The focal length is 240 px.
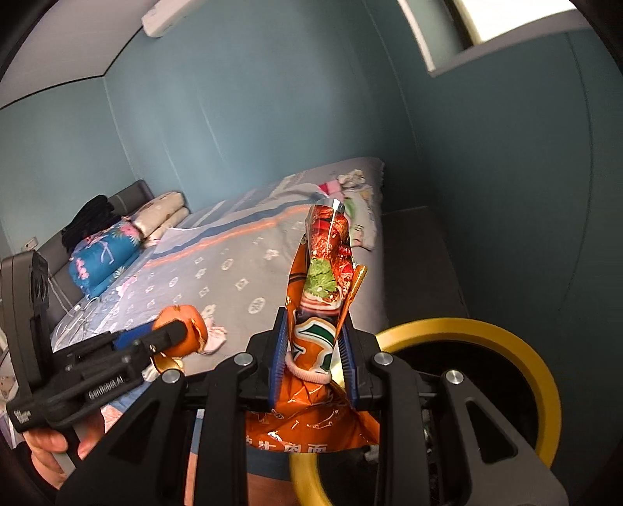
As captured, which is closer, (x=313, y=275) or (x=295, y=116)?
(x=313, y=275)

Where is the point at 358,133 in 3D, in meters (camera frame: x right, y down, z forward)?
(0.306, -0.810, 1.475)

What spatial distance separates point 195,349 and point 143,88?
2.676 m

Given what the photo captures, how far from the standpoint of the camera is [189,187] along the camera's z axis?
6.659 ft

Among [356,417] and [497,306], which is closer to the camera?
[356,417]

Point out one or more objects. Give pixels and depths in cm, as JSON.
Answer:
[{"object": "crumpled orange snack wrapper", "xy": [323, 288], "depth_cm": 10.9}]

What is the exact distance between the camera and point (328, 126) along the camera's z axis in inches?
58.86

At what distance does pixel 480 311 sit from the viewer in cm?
62.9

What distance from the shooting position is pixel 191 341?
0.175 metres

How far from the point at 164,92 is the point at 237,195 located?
1301mm

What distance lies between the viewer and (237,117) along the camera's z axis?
1577 millimetres

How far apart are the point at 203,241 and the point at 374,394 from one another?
1.066 meters

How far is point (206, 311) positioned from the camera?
578 mm

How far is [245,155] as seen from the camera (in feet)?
5.744

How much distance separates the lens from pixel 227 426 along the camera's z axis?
4.8 centimetres

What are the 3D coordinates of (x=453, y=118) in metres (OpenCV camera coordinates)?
(0.420, -0.400, 0.544)

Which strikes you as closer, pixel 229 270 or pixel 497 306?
pixel 497 306

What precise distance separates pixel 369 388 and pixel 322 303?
4.6 centimetres
